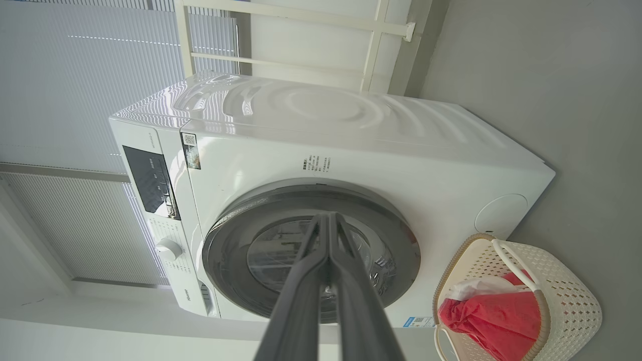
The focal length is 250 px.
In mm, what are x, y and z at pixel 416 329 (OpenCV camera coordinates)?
(396, 614, 988)

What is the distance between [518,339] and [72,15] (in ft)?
6.629

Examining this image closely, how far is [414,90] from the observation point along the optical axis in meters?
1.078

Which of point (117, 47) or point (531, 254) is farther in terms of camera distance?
point (117, 47)

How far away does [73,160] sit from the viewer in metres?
1.547

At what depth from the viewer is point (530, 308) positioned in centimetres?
37.2

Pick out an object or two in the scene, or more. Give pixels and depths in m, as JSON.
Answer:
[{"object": "plain wall", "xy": [311, 49], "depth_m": 1.168}]

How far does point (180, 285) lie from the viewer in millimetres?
656

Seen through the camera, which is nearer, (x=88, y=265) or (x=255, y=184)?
(x=255, y=184)

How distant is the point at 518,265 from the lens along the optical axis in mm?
367

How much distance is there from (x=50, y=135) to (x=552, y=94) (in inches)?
91.99

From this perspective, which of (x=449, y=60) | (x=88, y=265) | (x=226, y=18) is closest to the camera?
(x=449, y=60)

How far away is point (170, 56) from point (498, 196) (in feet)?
4.964

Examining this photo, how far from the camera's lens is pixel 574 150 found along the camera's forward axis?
418 millimetres

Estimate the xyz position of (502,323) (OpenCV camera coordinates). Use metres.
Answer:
(0.306, 0.241, 0.396)

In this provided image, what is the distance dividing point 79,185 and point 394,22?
6.969ft

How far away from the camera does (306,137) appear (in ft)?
1.389

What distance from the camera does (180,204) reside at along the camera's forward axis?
489 mm
